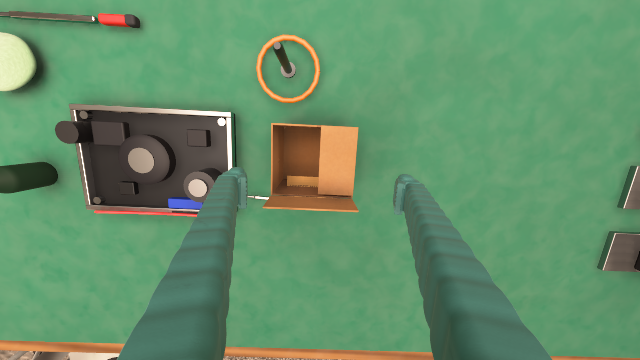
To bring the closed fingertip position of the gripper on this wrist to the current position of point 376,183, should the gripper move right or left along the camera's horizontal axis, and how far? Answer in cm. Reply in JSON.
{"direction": "right", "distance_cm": 12.8}

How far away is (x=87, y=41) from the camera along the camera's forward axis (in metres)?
0.453

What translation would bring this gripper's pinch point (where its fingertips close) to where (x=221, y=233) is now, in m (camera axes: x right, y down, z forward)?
(-0.054, 0.018, -0.182)

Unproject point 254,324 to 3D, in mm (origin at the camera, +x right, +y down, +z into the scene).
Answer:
(-170, 376, 593)

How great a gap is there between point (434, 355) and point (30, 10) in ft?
2.633

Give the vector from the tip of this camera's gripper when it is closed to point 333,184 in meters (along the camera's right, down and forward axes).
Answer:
(0.021, -0.003, 0.080)

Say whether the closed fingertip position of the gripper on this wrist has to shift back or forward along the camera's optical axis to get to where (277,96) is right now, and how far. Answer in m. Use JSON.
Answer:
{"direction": "forward", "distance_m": 0.167}

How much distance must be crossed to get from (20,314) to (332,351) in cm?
80.2

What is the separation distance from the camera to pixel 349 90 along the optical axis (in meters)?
0.478

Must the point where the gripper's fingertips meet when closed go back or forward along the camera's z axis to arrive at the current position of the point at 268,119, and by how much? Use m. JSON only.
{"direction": "forward", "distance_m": 0.185}

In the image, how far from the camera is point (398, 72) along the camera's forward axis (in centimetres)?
47.2

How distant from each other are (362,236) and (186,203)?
0.404m

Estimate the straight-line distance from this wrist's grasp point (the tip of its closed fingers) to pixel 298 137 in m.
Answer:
0.222

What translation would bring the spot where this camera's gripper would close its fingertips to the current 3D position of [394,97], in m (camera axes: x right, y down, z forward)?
(0.156, -0.185, 0.180)

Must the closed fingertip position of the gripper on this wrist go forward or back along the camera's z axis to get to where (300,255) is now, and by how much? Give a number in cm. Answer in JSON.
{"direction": "forward", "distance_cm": 25.2}

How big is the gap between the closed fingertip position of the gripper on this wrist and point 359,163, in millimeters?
230

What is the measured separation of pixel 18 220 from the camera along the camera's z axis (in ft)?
1.729

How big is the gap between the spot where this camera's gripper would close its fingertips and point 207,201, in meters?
0.157

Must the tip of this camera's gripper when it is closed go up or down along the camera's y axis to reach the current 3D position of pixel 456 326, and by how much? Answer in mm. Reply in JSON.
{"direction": "down", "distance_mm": 35}

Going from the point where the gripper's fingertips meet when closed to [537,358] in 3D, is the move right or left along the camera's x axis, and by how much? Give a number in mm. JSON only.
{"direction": "right", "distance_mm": 54}
